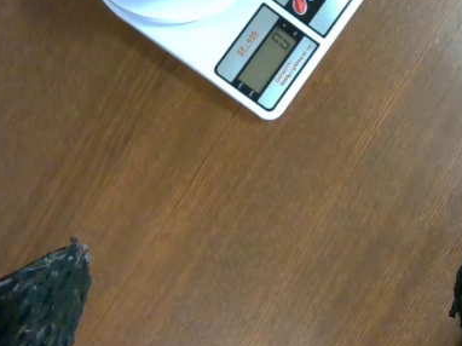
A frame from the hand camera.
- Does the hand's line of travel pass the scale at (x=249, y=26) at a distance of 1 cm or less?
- No.
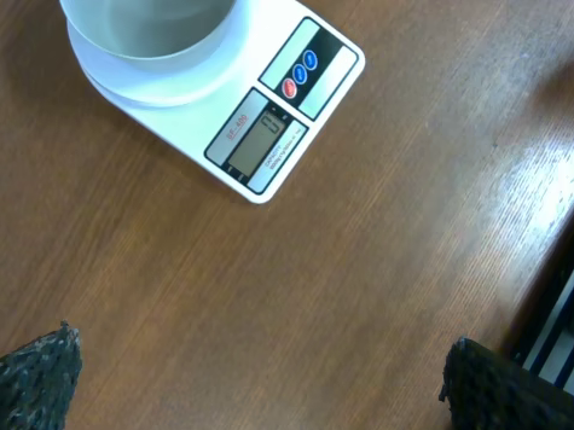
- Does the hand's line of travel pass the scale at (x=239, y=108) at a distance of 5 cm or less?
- Yes.
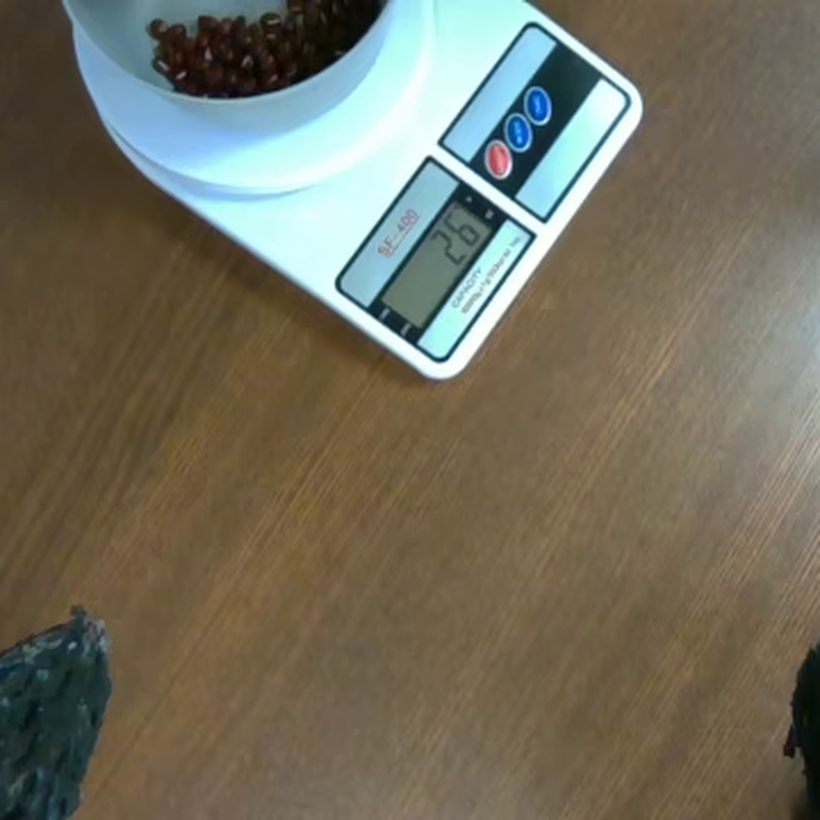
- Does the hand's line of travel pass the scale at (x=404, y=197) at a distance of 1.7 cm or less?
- No.
